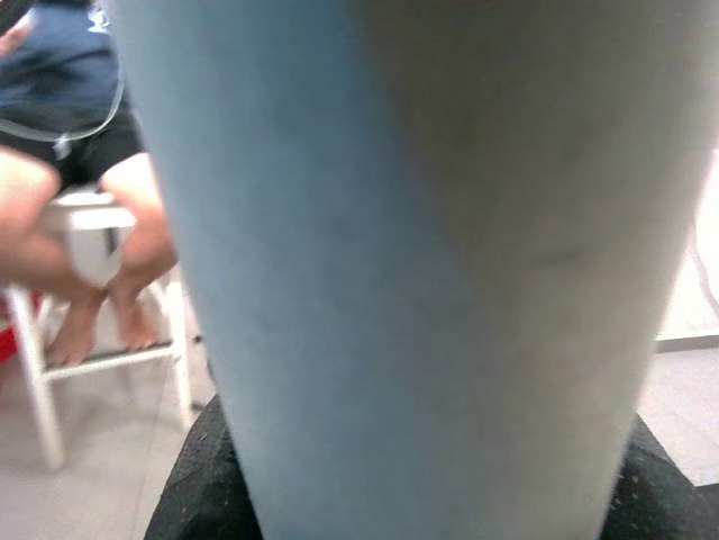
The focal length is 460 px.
point <255, 503> distance from lens (centimetres) = 7.0
Distance (the leg seen at <427, 259>, point <697, 186>) (centimetres) = 3.8
direct distance point <675, 117>–point <433, 482> (centimetres) = 5.6
